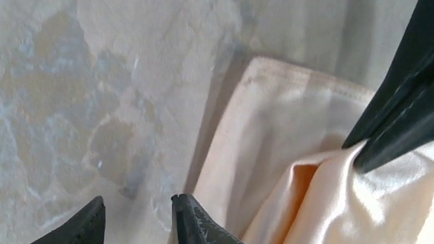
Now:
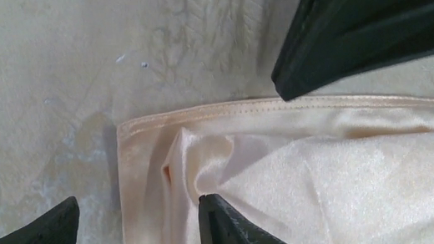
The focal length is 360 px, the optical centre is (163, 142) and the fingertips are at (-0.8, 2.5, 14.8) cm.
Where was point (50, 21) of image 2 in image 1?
out of view
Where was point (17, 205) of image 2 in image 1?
out of view
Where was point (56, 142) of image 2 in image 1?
[11, 50]
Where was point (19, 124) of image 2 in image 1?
out of view
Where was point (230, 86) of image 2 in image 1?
out of view
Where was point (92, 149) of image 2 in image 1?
[56, 57]
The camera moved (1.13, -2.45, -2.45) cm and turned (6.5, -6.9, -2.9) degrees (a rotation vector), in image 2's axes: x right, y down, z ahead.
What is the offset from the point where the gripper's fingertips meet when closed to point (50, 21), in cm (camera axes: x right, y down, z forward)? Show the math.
Same point in image 1: out of view, so can't triangulate
Estimated depth ≈ 19.0 cm
Right of the camera = (x - centre x) × depth / focal length = (50 - 163) × 19.0 / 360 = -6.0 cm
Down from the camera = (y - centre y) × depth / focal length = (21 - 142) × 19.0 / 360 = -6.4 cm
Offset = (right, down, depth) - fingertips = (-6.0, -6.4, 19.0) - (-0.8, 2.5, 14.8) = (-5.2, -8.9, 4.2) cm
Between the fingers? no
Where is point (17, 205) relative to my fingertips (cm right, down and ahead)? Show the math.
Same point in image 1: out of view, so can't triangulate
Estimated depth ≈ 19.0 cm
Right of the camera = (x - centre x) × depth / focal length = (17 - 163) × 19.0 / 360 = -7.7 cm
Down from the camera = (y - centre y) × depth / focal length = (205 - 142) × 19.0 / 360 = 3.3 cm
Offset = (right, down, depth) - fingertips = (-7.7, 3.3, 19.0) - (-0.8, 2.5, 14.8) = (-6.9, 0.8, 4.2) cm
Between the fingers? no
